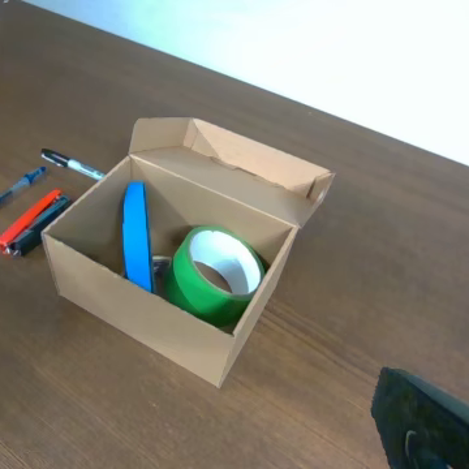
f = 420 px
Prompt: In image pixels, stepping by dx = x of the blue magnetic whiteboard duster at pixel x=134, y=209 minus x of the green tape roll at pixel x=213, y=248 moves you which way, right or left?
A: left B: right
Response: A

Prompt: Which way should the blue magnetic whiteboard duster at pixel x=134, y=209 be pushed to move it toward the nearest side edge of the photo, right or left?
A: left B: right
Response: A

